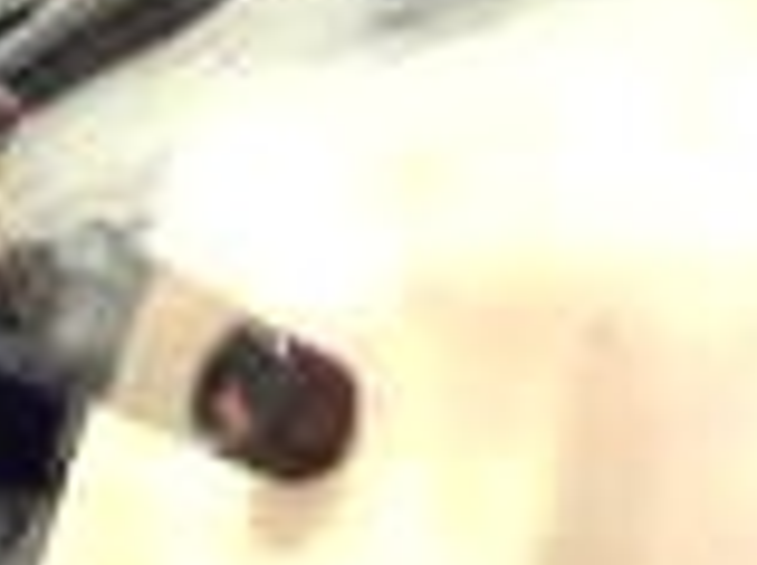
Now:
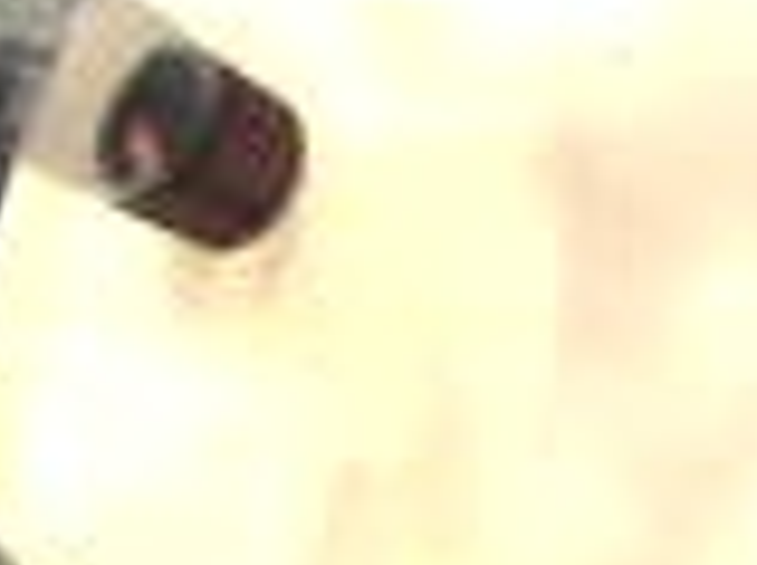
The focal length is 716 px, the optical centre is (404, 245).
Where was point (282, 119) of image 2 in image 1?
[344, 377]
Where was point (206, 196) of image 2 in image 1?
[284, 444]
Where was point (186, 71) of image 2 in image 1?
[263, 346]
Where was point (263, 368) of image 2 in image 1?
out of view
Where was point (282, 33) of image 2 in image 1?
[342, 289]
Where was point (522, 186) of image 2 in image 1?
[551, 426]
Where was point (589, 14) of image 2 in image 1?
[595, 279]
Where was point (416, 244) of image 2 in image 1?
[469, 475]
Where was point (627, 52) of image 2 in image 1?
[628, 311]
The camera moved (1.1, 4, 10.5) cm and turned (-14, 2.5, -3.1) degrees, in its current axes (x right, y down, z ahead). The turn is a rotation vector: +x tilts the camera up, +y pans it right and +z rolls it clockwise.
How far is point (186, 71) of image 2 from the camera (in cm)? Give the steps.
Same point in image 1: (263, 346)
Lens distortion: too large to triangulate
Depth by eye ≈ 39.1 cm
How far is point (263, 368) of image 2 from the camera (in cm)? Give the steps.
Same point in image 1: out of view, so can't triangulate
Depth by eye ≈ 43.8 cm
